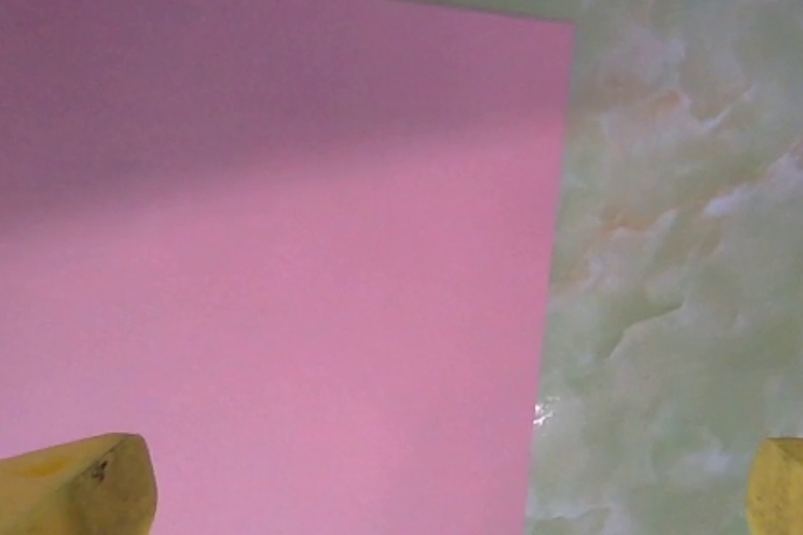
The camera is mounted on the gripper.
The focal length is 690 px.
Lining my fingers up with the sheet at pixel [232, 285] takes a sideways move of 5 centimeters to the left.
